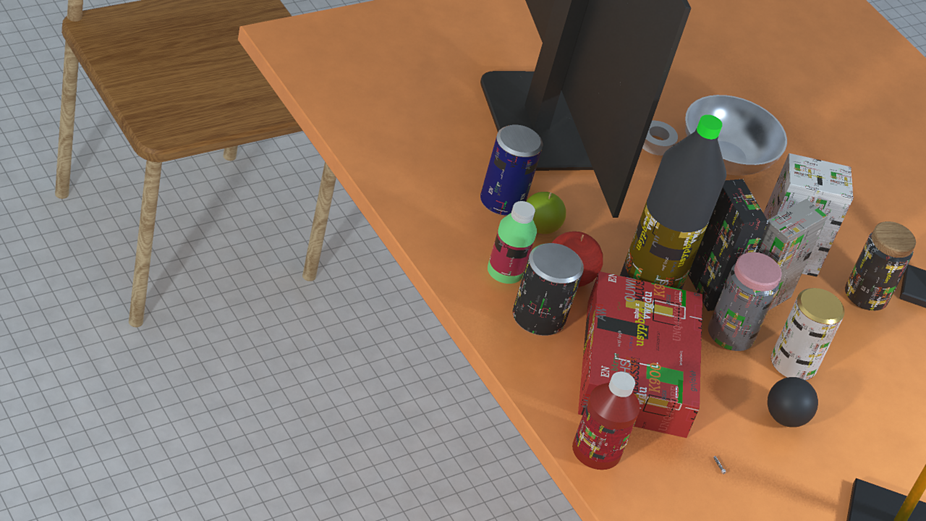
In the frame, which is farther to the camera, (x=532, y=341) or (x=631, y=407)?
(x=532, y=341)

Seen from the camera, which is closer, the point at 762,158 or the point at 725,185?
the point at 725,185

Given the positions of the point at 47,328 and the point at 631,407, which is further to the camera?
the point at 47,328

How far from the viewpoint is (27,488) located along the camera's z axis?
337.0 centimetres

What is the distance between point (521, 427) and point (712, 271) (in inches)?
14.95

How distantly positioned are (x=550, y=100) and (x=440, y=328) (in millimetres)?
1109

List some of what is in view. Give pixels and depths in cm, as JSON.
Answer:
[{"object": "can", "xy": [511, 168], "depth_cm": 265.4}]

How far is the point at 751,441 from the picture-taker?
2.502 metres

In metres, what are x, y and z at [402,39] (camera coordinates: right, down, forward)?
(-0.094, -0.344, 2.965)

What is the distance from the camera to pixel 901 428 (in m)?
2.575

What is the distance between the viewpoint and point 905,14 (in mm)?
5003

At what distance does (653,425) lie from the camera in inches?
97.37

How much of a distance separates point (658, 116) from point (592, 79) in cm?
28.9

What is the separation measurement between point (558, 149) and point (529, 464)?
97.9cm

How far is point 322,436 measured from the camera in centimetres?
358.7

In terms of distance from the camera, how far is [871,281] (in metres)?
2.689

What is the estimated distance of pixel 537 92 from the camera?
2.835 metres

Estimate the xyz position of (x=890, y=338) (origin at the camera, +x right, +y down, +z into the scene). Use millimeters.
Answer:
(605, 110, 2698)
